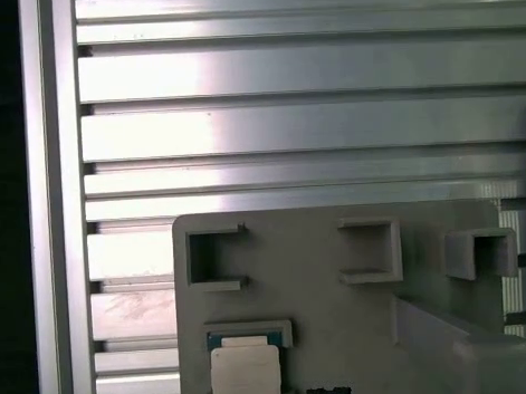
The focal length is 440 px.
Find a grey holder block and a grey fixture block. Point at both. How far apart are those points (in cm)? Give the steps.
Grey holder block: at (484, 257), depth ~ 28.5 cm
Grey fixture block: at (374, 237), depth ~ 29.3 cm
Difference in the image plane ~ 7.1 cm
Depth difference = 29.3 - 28.5 = 0.8 cm
Straight-line distance = sqrt(difference in the image plane**2 + depth difference**2) = sqrt(7.1**2 + 0.8**2) = 7.1 cm
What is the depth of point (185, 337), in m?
0.29
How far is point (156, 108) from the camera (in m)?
0.30
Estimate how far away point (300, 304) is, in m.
0.29
